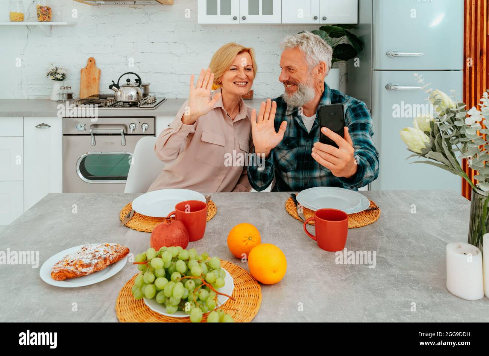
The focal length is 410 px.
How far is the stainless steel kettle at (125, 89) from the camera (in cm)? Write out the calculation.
Opposite edges: (108, 87), (142, 87)
True span ~ 24.7 cm
Span in pixels = 142 - 108 = 34 px
Distance = focal length * true span / span in pixels = 410 * 24.7 / 34 = 297.9 cm
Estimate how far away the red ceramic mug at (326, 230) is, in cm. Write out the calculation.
Opposite edges: (303, 228), (348, 228)
True span ~ 11.6 cm
Span in pixels = 348 - 303 = 45 px
Distance = focal length * true span / span in pixels = 410 * 11.6 / 45 = 105.7 cm
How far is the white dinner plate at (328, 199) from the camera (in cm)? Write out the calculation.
Opposite edges: (296, 196), (370, 203)
True span ~ 25.8 cm
Span in pixels = sqrt((370 - 296)**2 + (203 - 196)**2) = 74 px
Distance = focal length * true span / span in pixels = 410 * 25.8 / 74 = 142.9 cm
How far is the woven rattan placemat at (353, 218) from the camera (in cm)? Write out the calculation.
Opposite edges: (285, 210), (380, 215)
True span ~ 29.9 cm
Span in pixels = sqrt((380 - 285)**2 + (215 - 210)**2) = 95 px
Distance = focal length * true span / span in pixels = 410 * 29.9 / 95 = 129.0 cm
